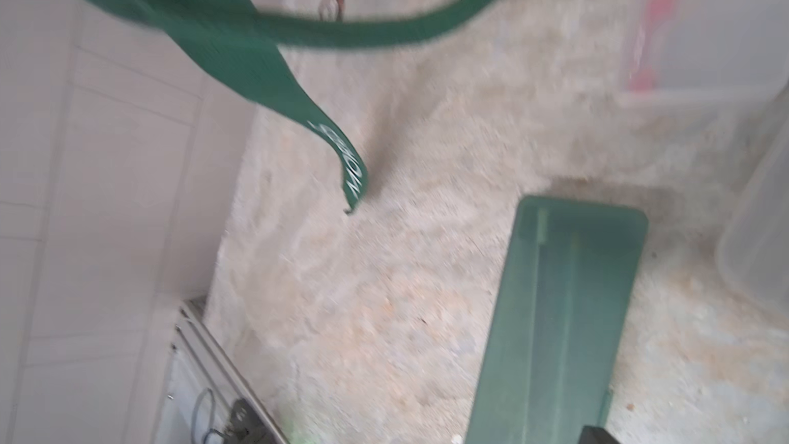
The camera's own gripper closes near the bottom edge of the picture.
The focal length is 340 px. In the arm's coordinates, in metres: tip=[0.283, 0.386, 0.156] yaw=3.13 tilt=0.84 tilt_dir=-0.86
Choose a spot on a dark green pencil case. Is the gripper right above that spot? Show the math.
Dark green pencil case: pixel (549, 356)
Where the gripper would land: (561, 360)
Offset right in the picture: about -0.006 m
Offset up in the picture: about 0.002 m
Picture right, in the arm's axes = (cos(yaw), sin(yaw)) = (cos(3.13), sin(3.13)) = (-1.000, 0.012)
Picture up, in the arm's axes = (-sin(yaw), cos(yaw)) = (-0.012, -1.000)
Move = offset right * picture right + offset up * picture up = -0.006 * (-1.000, 0.012) + 0.002 * (-0.012, -1.000) = (0.006, -0.002) m
New position = tip + move = (0.283, 0.386) + (0.006, -0.002) = (0.289, 0.384) m
Length of the move = sqrt(0.006^2 + (-0.002)^2) = 0.006 m
Lined up (within 0.02 m)? 0.006 < 0.02, so yes
